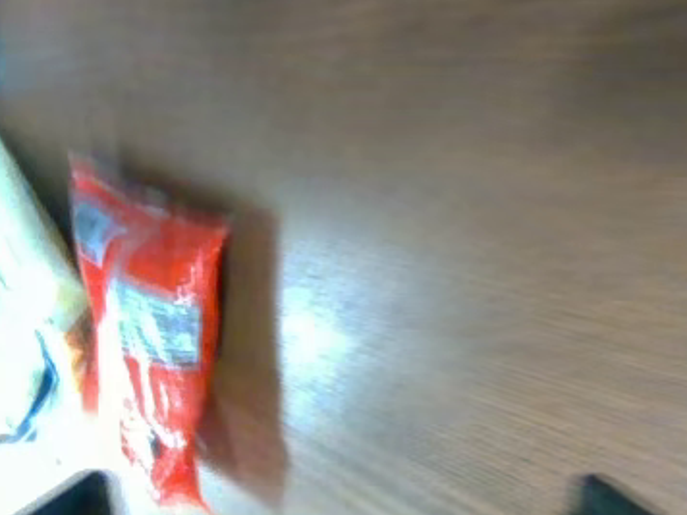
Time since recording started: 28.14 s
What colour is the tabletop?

The tabletop is brown.

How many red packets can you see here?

Just one

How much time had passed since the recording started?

28.14 s had passed since the recording started.

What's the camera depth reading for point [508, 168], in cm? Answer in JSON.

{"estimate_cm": 17.0}

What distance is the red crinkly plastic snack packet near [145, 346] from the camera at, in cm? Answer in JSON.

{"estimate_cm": 25.8}

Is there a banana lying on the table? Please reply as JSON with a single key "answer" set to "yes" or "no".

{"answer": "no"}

